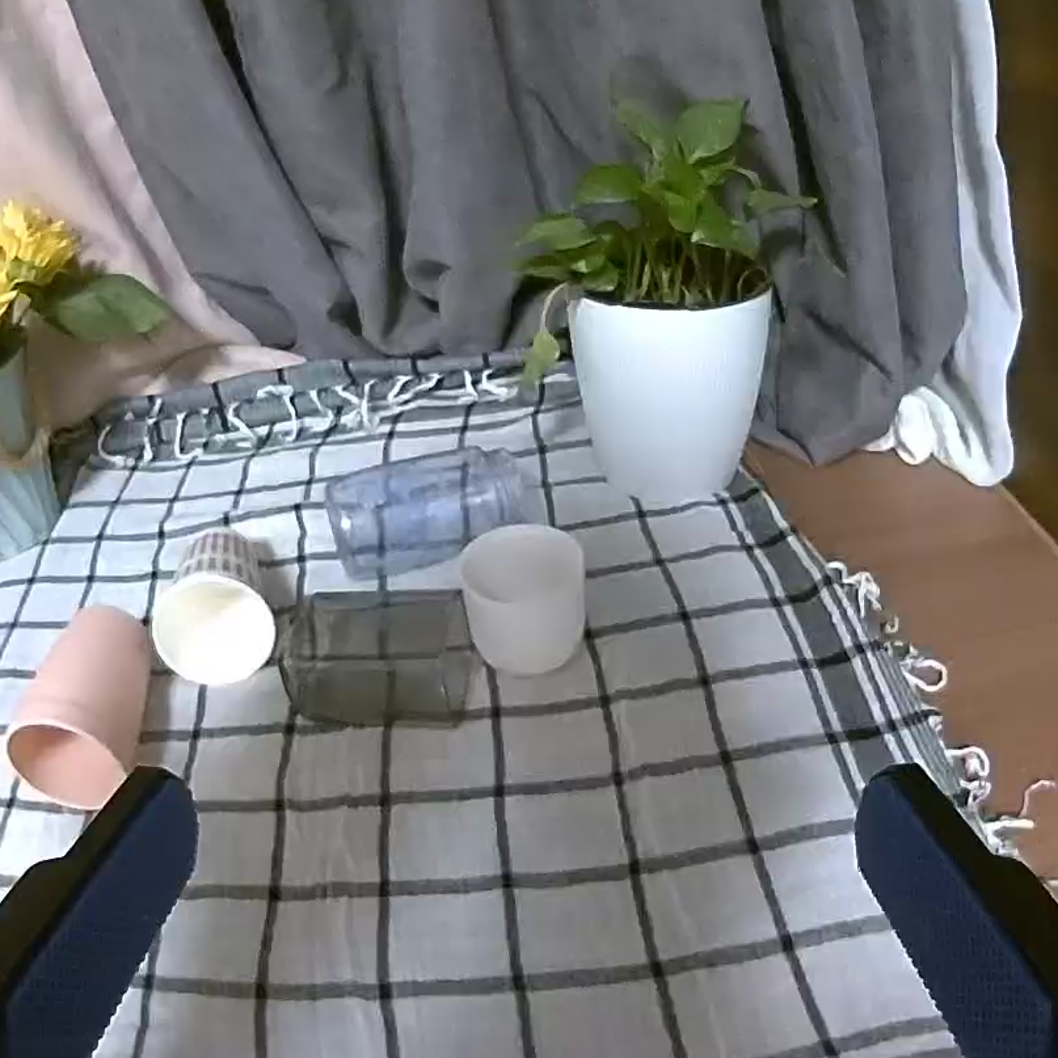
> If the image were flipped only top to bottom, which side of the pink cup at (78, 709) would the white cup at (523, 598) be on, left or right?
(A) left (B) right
(B)
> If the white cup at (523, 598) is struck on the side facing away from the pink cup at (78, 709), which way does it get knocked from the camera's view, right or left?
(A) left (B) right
(A)
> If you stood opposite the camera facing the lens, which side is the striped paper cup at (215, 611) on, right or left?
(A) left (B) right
(B)
